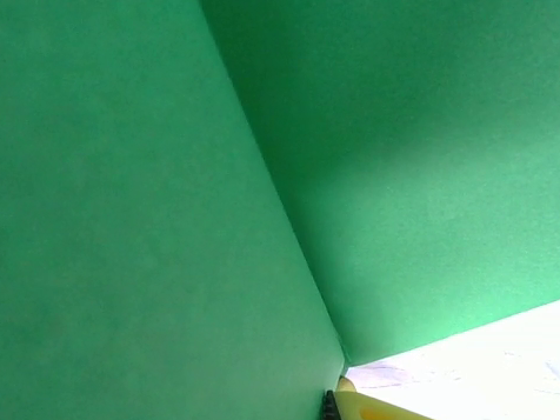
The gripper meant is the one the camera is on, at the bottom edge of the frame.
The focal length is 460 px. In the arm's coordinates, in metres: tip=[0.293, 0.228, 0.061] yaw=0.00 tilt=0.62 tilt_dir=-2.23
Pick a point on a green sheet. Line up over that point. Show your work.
Green sheet: at (460, 114)
Where the gripper would land: (360, 266)
Gap right in the picture ≈ 0.011 m
Gap up in the picture ≈ 0.041 m
Picture right, in the arm's axes = (cos(yaw), sin(yaw)) = (cos(0.00), sin(0.00)) = (1.000, 0.000)
Picture up, in the arm's axes = (-sin(yaw), cos(yaw)) = (0.000, 1.000)
Move = gap right × picture right + gap up × picture up = 0.011 × (1.000, 0.000) + 0.041 × (0.000, 1.000) = (0.011, 0.041) m
New position = tip + move = (0.293, 0.228) + (0.011, 0.041) = (0.304, 0.269) m
Length of the move = √(0.011² + 0.041²) = 0.042 m
Lined up before moving (within 0.02 m)? 0.042 ≥ 0.02, so no
